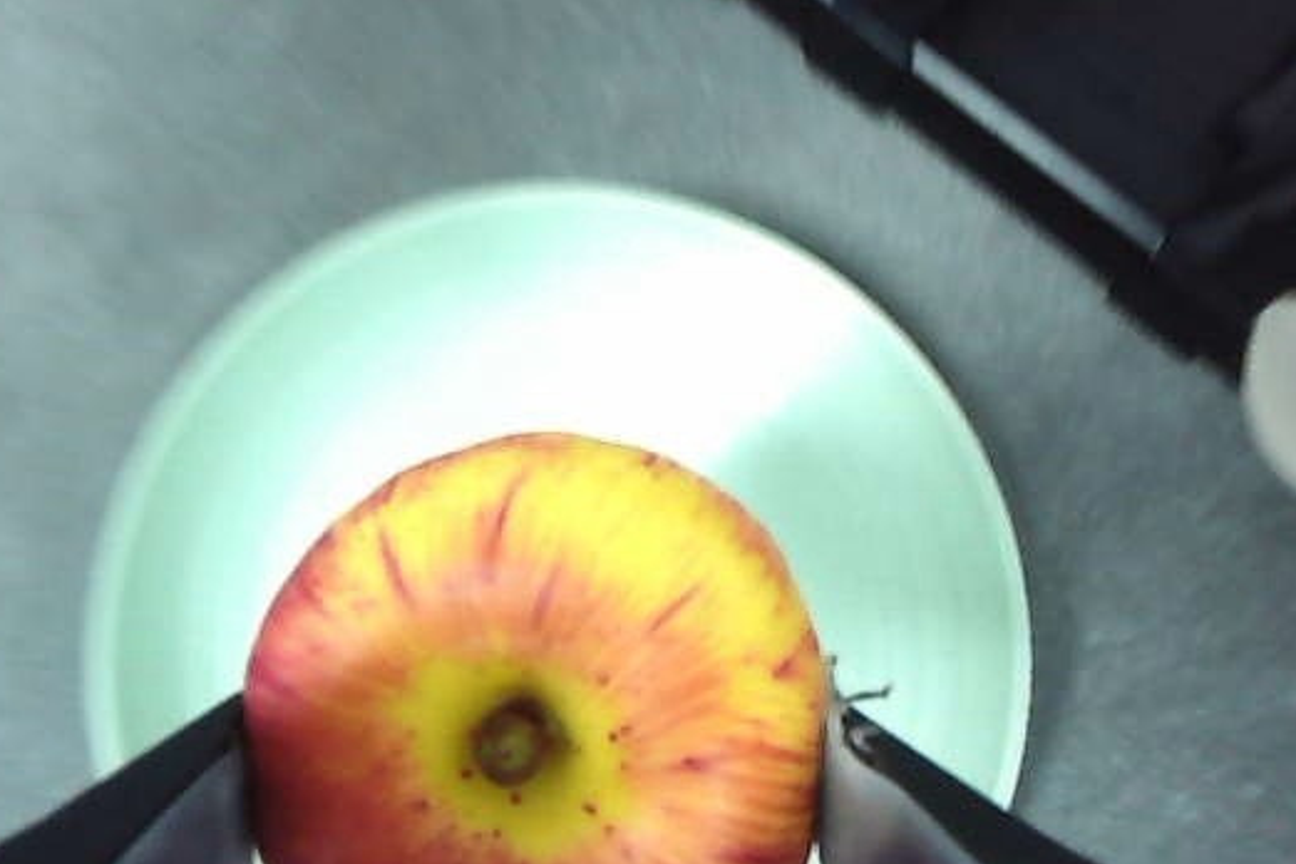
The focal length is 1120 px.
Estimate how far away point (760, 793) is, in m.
0.115
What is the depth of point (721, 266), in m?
0.251
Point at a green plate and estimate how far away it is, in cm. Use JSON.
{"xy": [646, 319], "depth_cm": 26.1}
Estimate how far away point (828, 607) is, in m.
0.253
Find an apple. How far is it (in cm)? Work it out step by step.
Position in the image: (540, 684)
Edges: (251, 752), (821, 719)
Apparent size = √((821 - 251)² + (752 - 719)²) = 571 px
Real size ≈ 6.1 cm
Depth = focal length × real size / apparent size = 1120 × 6.1 / 571 = 12.0 cm
